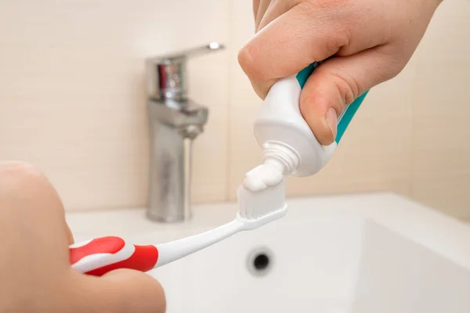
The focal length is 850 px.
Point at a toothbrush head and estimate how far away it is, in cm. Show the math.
Pixel: (262, 205)
Endpoints: (236, 215), (285, 195)
Size in the image = √((285 − 236)² + (215 − 195)²) = 53 px
Physical size ≈ 3.0 cm
Distance = focal length × physical size ÷ size in the image = 850 × 3.0 ÷ 53 = 48.1 cm
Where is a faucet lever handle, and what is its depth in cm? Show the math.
Pixel: (173, 72)
Endpoints: (149, 92), (218, 42)
Size in the image = √((218 − 149)² + (92 − 42)²) = 85 px
Physical size ≈ 7.0 cm
Distance = focal length × physical size ÷ size in the image = 850 × 7.0 ÷ 85 = 70.0 cm
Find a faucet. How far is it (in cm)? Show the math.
Pixel: (172, 134)
Endpoints: (166, 222), (175, 53)
Size in the image = √((175 − 166)² + (222 − 53)²) = 169 px
Physical size ≈ 14.1 cm
Distance = focal length × physical size ÷ size in the image = 850 × 14.1 ÷ 169 = 70.9 cm
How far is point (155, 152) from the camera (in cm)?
71.3
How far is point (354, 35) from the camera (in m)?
0.48
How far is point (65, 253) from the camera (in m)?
0.39
